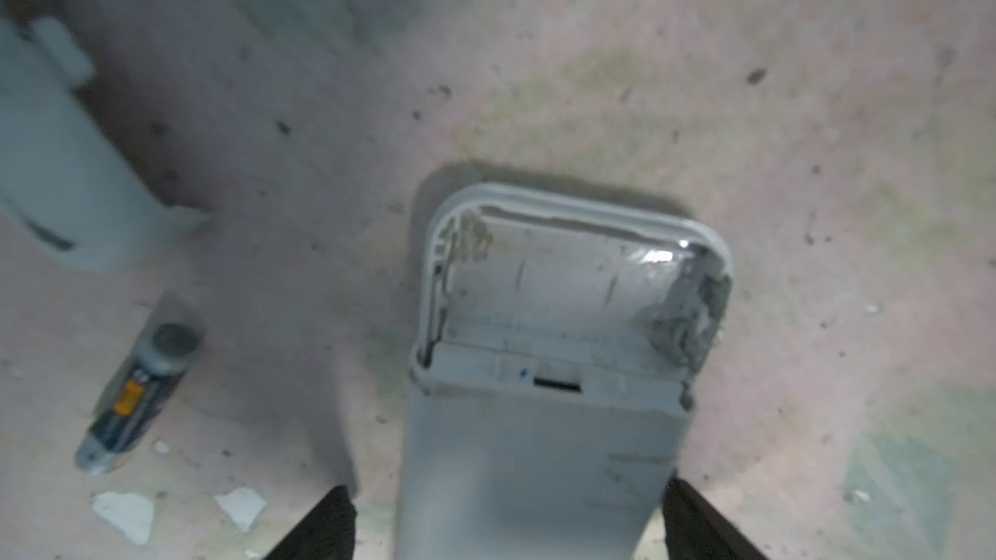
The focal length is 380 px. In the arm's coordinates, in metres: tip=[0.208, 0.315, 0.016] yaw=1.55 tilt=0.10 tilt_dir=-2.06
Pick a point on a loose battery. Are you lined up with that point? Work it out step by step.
Loose battery: at (136, 394)
Spot straight below the gripper: (500, 503)
Offset right in the image ≈ -0.076 m
Offset up in the image ≈ 0.033 m
Image right, in the arm's axes = (cos(yaw), sin(yaw)) = (cos(1.55), sin(1.55)) = (0.021, 1.000)
Image up, in the arm's axes = (-sin(yaw), cos(yaw)) = (-1.000, 0.021)
Move = offset right * image right + offset up * image up = -0.076 * (0.021, 1.000) + 0.033 * (-1.000, 0.021) = (-0.035, -0.075) m
New position = tip + move = (0.208, 0.315) + (-0.035, -0.075) = (0.173, 0.240) m
Distance to move = sqrt((-0.035)^2 + (-0.075)^2) = 0.083 m
Lined up (within 0.02 m)? 0.083 >= 0.02, so no
